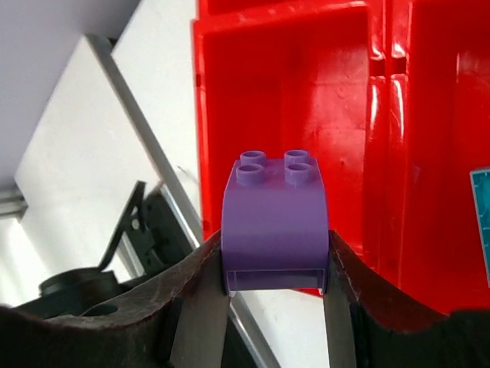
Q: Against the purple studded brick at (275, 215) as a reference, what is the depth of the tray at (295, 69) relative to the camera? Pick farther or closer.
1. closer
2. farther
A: 2. farther
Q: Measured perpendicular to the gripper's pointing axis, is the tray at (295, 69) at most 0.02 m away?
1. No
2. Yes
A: 1. No
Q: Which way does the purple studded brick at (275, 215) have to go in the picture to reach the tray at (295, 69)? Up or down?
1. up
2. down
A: 1. up
